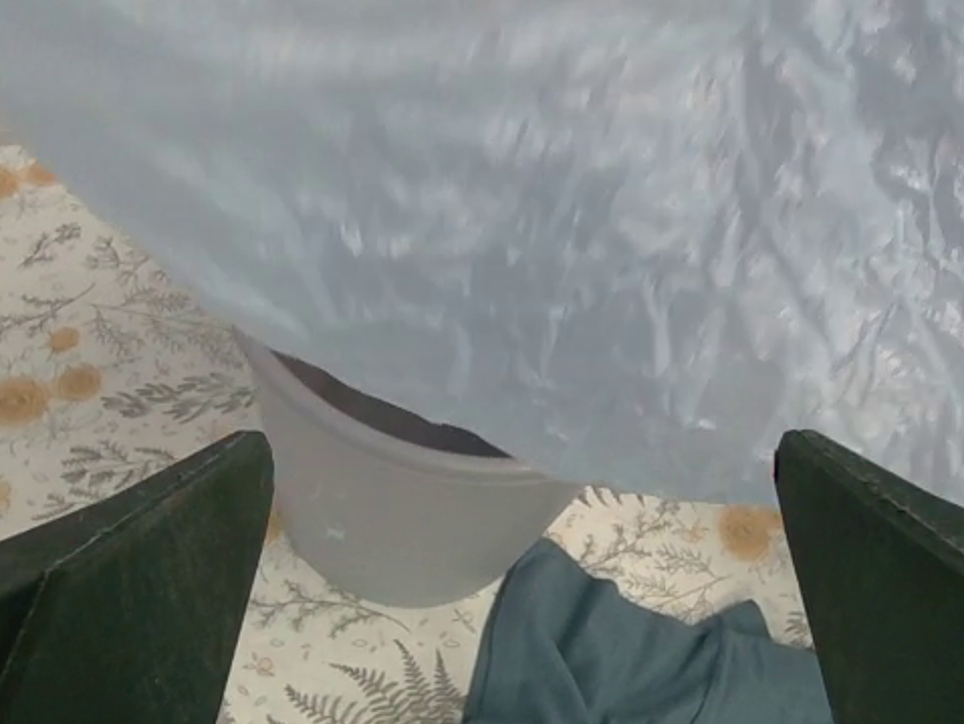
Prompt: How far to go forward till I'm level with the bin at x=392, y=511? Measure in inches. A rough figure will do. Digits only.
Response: 4

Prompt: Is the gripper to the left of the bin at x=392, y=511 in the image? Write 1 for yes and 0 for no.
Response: 0

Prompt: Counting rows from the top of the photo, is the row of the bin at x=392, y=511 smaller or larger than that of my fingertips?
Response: larger

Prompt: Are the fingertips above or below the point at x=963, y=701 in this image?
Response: above

